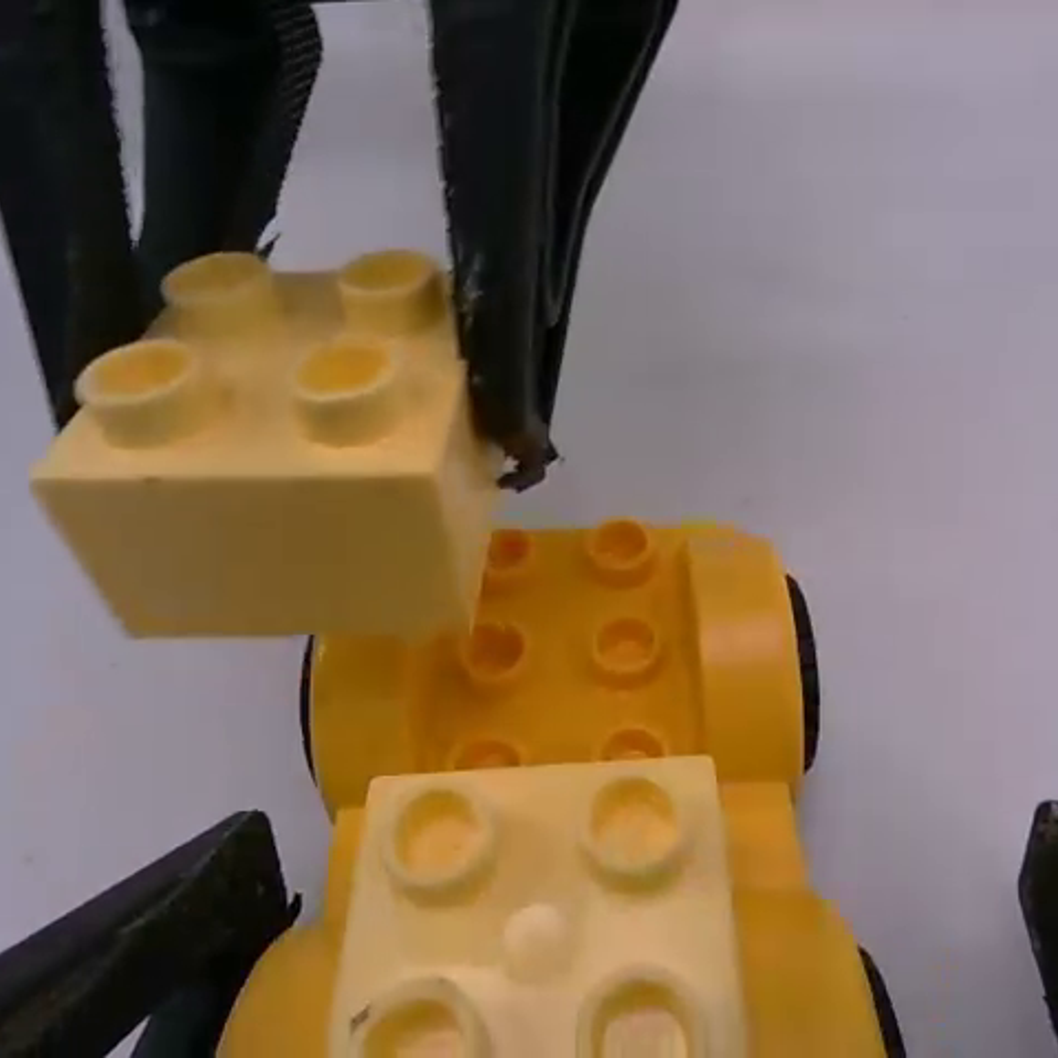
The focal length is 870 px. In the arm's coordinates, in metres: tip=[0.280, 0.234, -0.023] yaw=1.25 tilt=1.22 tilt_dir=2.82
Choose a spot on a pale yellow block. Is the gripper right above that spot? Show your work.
Pale yellow block: pixel (272, 468)
Going straight down, the gripper lands at: (654, 856)
Gap right in the image ≈ -0.028 m
Gap up in the image ≈ 0.008 m
Image right, in the arm's axes = (cos(yaw), sin(yaw)) = (cos(1.25), sin(1.25)) = (0.315, 0.949)
Image up, in the arm's axes = (-sin(yaw), cos(yaw)) = (-0.949, 0.315)
Move = gap right × image right + gap up × image up = -0.028 × (0.315, 0.949) + 0.008 × (-0.949, 0.315) = (-0.016, -0.024) m
Goal = tip + move = (0.280, 0.234) + (-0.016, -0.024) = (0.264, 0.210) m
Distance to move = √((-0.016)² + (-0.024)²) = 0.029 m
Lined up (within 0.02 m)? 0.029 ≥ 0.02, so no
